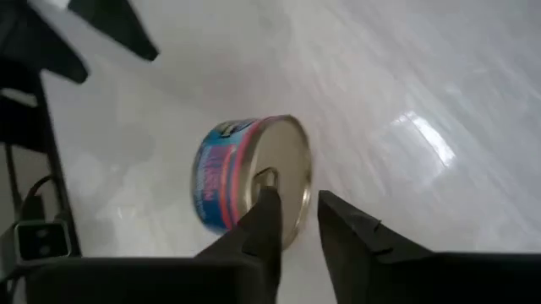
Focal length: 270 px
1. From where this photo was taken, how far away is the spot at [189, 140], in meters?
around 0.254 m
2. What's the depth to the spot at [357, 254], in meters?
around 0.068 m
3. Can you tell me whether the spot at [387, 62] or the spot at [54, 153] is closer to the camera?
the spot at [387, 62]
